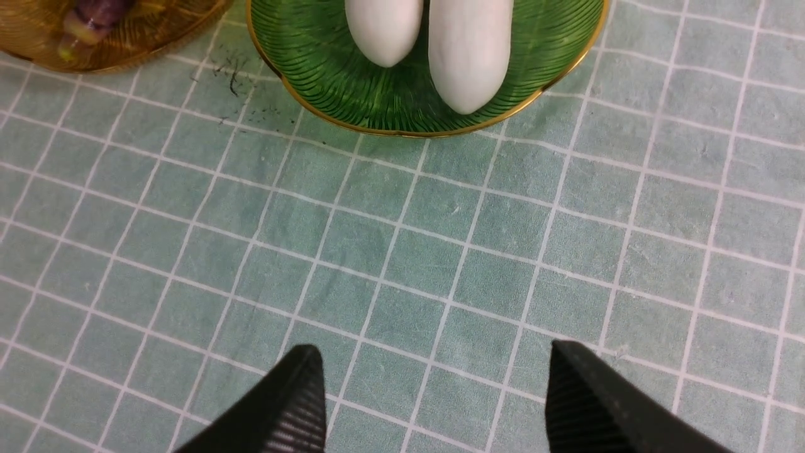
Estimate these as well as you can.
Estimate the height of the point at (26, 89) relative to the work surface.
~0.0 cm

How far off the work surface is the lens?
~37.0 cm

